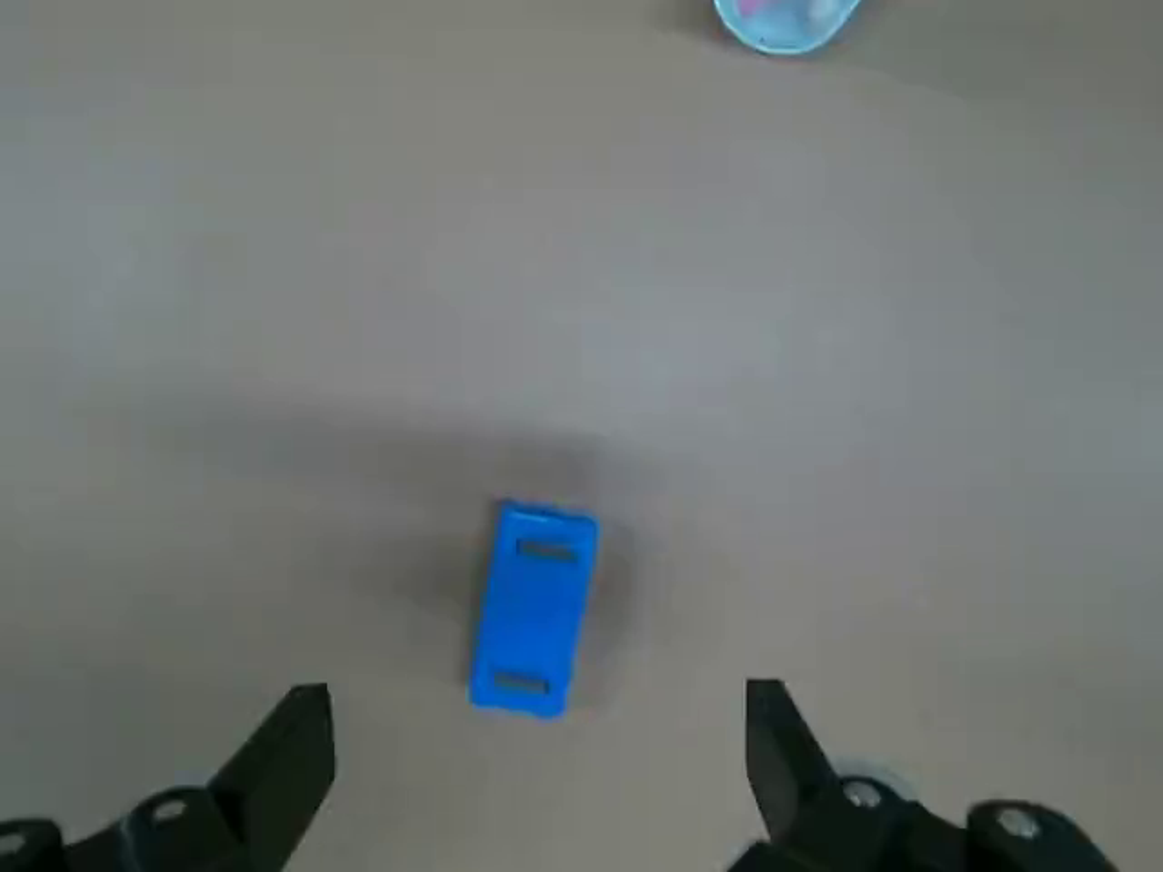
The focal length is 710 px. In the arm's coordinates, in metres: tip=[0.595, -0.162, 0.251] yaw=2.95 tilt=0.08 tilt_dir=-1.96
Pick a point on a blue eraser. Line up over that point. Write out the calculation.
Blue eraser: at (542, 545)
Where the gripper would land: (563, 526)
Gap right in the image ≈ -0.011 m
Gap up in the image ≈ -0.010 m
Image right, in the arm's axes = (cos(yaw), sin(yaw)) = (cos(2.95), sin(2.95)) = (-0.982, 0.190)
Image up, in the arm's axes = (-sin(yaw), cos(yaw)) = (-0.190, -0.982)
Move = gap right * image right + gap up * image up = -0.011 * (-0.982, 0.190) + (-0.010) * (-0.190, -0.982) = (0.013, 0.008) m
New position = tip + move = (0.595, -0.162) + (0.013, 0.008) = (0.608, -0.154) m
Distance to move = sqrt(0.013^2 + 0.008^2) = 0.015 m
Lined up already (within 0.02 m)? 0.015 < 0.02, so yes
